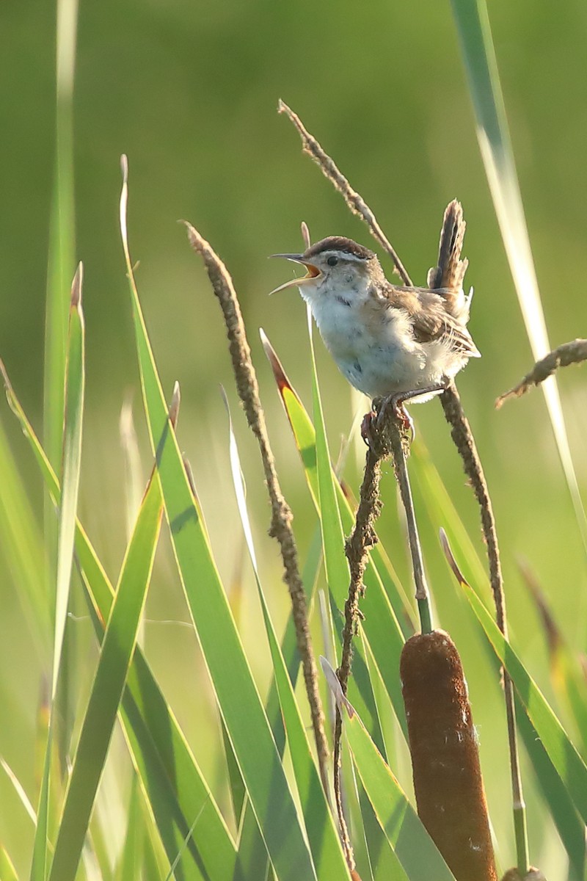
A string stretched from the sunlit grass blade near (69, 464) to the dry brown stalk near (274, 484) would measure 2.6 inches.
